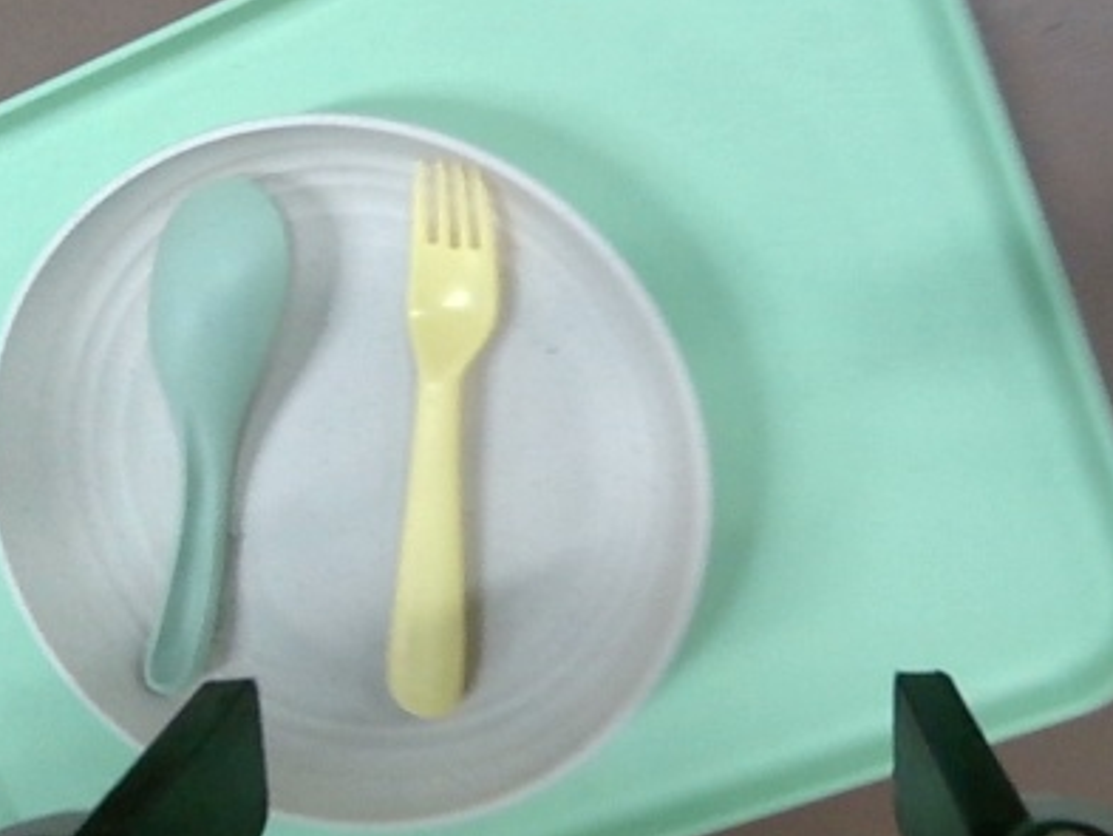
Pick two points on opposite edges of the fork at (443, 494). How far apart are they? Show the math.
Real size ≈ 16.0 cm
Edges: (431, 718), (461, 164)
Size in the image = √((461 − 431)² + (718 − 164)²) = 555 px
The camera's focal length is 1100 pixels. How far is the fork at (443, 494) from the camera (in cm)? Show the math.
Distance = focal length × real size ÷ size in the image = 1100 × 16.0 ÷ 555 = 31.7 cm
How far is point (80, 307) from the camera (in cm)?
30.0
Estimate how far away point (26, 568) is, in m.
0.303
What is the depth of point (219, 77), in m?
0.299
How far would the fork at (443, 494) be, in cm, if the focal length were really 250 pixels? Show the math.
Distance = focal length × real size ÷ size in the image = 250 × 16.0 ÷ 555 = 7.2 cm
